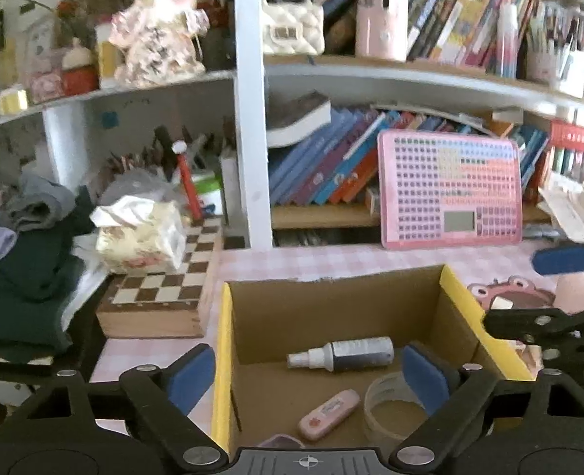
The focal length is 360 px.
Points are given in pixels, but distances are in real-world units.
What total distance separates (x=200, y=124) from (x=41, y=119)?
0.454m

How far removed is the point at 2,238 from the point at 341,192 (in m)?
0.612

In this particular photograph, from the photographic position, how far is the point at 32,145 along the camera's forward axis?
78.8 centimetres

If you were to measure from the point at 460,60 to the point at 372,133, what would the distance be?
0.768ft

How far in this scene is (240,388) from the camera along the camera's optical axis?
36.8 centimetres

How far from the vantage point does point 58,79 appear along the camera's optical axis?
0.547 metres

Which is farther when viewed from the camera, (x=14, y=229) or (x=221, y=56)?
(x=221, y=56)

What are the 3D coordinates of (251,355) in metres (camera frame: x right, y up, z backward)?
(-0.046, -0.132, -0.394)

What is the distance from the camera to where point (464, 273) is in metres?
0.562

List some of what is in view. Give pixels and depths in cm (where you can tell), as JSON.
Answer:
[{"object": "spray bottle", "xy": [343, 354], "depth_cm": 37.3}, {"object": "desk", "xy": [334, 260], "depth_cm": 60.5}, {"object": "pink cartoon mirror", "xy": [512, 297]}, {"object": "clear tape roll", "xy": [387, 412]}, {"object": "pink button board", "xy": [451, 192], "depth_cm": 63.2}, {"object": "small pink case", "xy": [330, 415], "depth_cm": 31.5}]

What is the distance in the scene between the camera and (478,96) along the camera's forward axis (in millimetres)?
761

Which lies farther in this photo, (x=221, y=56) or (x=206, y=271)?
(x=221, y=56)

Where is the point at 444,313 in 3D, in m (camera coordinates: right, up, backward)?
(0.164, -0.081, -0.363)

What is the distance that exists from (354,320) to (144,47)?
49.1cm

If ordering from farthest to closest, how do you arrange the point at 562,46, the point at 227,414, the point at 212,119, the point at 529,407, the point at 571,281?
the point at 212,119
the point at 562,46
the point at 571,281
the point at 227,414
the point at 529,407

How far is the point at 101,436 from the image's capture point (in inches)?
2.35

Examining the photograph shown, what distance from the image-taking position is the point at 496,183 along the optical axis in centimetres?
63.7

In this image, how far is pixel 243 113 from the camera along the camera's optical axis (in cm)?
54.4
